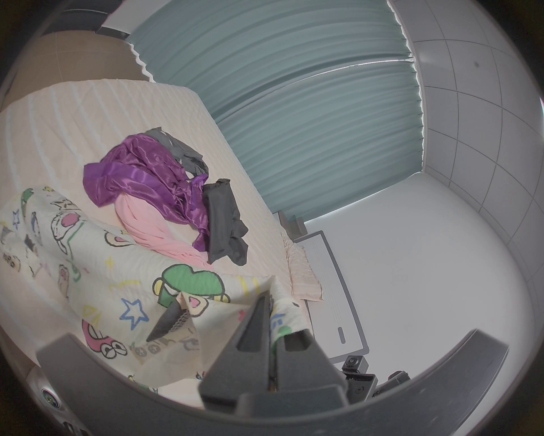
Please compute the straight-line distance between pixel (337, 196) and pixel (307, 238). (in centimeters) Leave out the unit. 73.4
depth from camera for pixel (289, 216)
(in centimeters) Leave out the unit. 218.6
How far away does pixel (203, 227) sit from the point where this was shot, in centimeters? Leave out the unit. 43.4
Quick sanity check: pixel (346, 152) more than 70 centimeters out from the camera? yes
